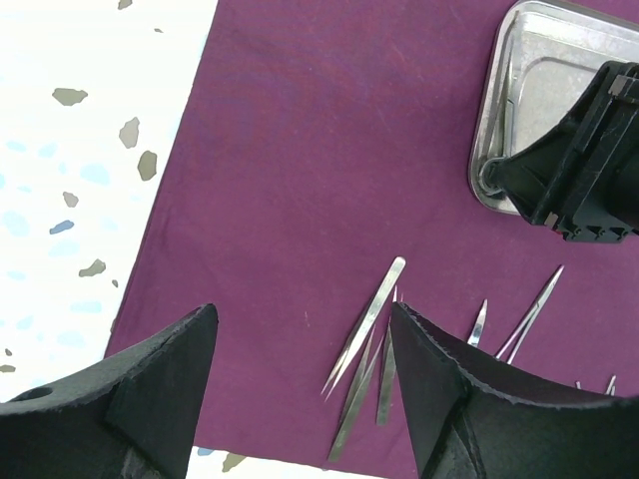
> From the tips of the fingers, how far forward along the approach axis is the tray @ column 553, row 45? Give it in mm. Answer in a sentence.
In the pointing direction, the distance still to close between the jaws and the tray @ column 553, row 45 is 240 millimeters.
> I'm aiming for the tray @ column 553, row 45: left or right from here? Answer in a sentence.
To grasp the tray @ column 553, row 45, the jaws have to slide right.
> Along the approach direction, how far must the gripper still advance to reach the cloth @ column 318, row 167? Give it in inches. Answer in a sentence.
The approach depth from the fingertips to the cloth @ column 318, row 167 is about 5.9 inches.
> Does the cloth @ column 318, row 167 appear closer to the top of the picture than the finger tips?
Yes.
